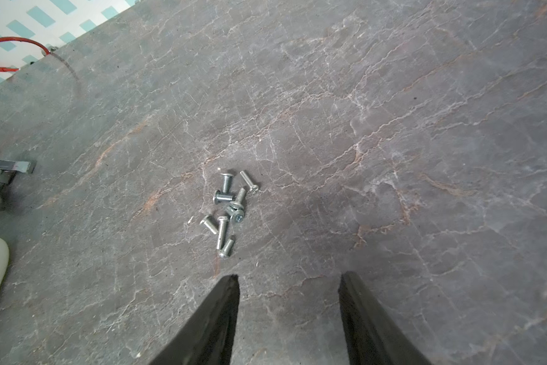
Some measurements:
Relative to my fingers, the stubby screw located at (223,219) is on my left.
The forward offset of the stubby screw located at (223,219) from the gripper's fingertips along the tool axis is 2.8 inches.
